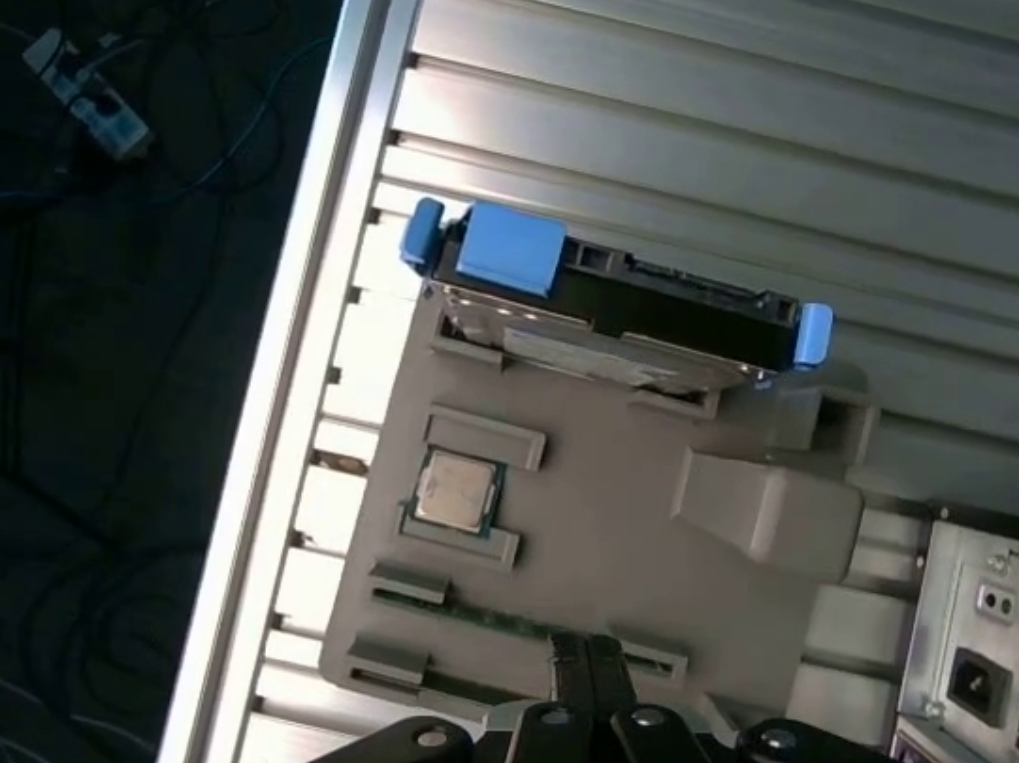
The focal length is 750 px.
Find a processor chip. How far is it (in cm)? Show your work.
Location: (454, 492)
Endpoints: (418, 482), (493, 501)
Apparent size = sqrt((493 - 418)**2 + (501 - 482)**2) = 77 px
Actual size ~ 3.5 cm
Distance from the camera = focal length * actual size / apparent size = 750 * 3.5 / 77 = 34.1 cm
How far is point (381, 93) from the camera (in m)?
0.362
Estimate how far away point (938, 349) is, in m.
0.364
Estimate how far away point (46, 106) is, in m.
1.165
